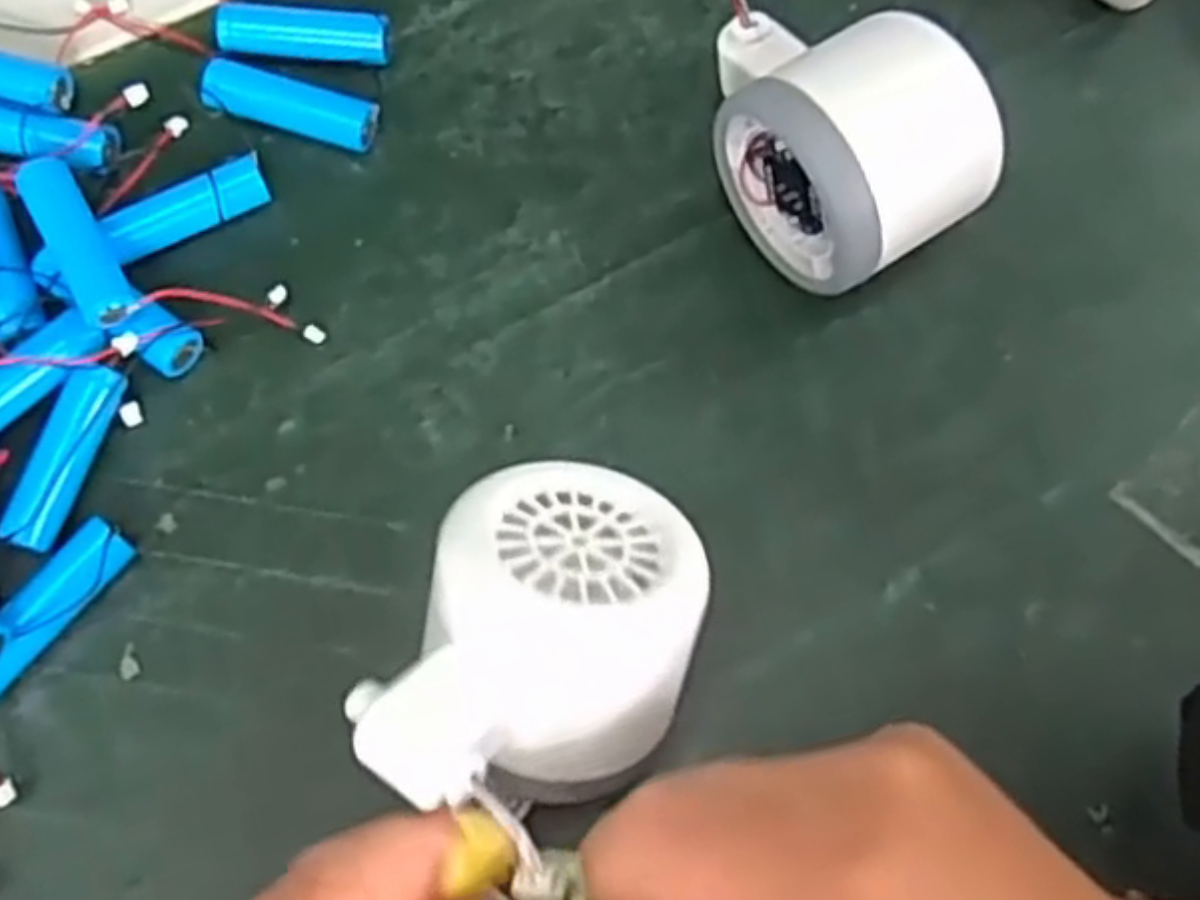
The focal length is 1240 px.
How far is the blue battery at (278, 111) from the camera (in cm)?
36.3
